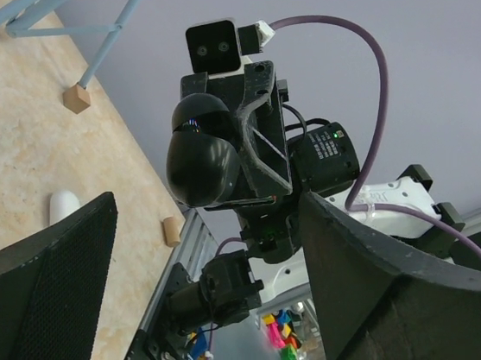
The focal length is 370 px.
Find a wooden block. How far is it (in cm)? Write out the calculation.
Location: (170, 222)
Edges: (169, 216), (174, 246)
Size in pixels = sqrt((174 - 169)^2 + (246 - 216)^2) = 30 px
True size ≈ 5.6 cm
Depth = focal length * true size / size in pixels = 370 * 5.6 / 30 = 69.1 cm
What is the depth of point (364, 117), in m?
0.762
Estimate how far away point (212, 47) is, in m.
0.308
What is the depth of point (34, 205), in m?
0.436
